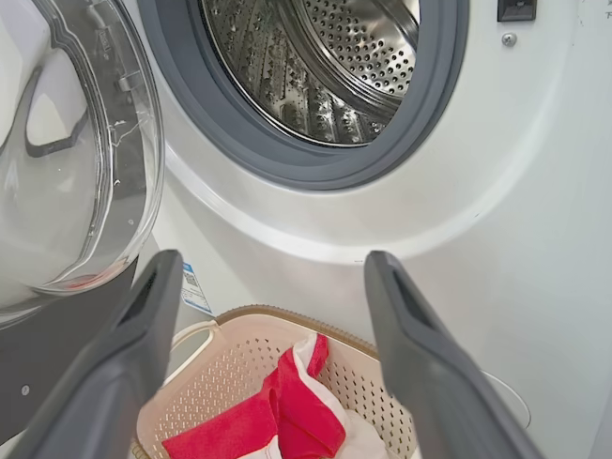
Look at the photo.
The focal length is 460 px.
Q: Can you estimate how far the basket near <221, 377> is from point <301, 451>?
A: 0.178 m
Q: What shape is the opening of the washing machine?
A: Round
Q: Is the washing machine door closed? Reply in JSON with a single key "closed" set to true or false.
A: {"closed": false}
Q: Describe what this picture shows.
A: A two-fingered gripper is over a beige laundry basket holding red and white fabric, in front of a white front-loading washing machine with its door open.
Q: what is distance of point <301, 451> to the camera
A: 0.469 m
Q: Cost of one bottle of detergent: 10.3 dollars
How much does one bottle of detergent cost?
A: 10.3 dollars
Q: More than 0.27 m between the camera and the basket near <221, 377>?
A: Yes
